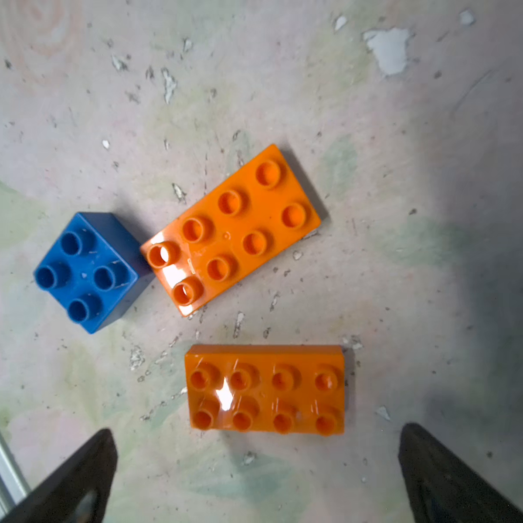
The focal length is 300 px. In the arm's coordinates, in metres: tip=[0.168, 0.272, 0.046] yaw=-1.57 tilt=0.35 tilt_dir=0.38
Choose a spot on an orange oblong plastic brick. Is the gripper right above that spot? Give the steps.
Orange oblong plastic brick: pixel (253, 216)
Where the gripper would land: (258, 395)
Offset right in the picture ≈ -0.001 m
Offset up in the picture ≈ 0.066 m
Picture right, in the arm's axes = (cos(yaw), sin(yaw)) = (cos(-1.57), sin(-1.57)) = (0.001, -1.000)
Picture up, in the arm's axes = (-sin(yaw), cos(yaw)) = (1.000, 0.001)
Move = offset right · picture right + offset up · picture up = -0.001 · (0.001, -1.000) + 0.066 · (1.000, 0.001) = (0.066, 0.001) m
Target = tip + move = (0.168, 0.272) + (0.066, 0.001) = (0.234, 0.273) m
Length of the move = √(0.066² + 0.001²) = 0.066 m
Lined up (within 0.02 m)? 0.066 ≥ 0.02, so no
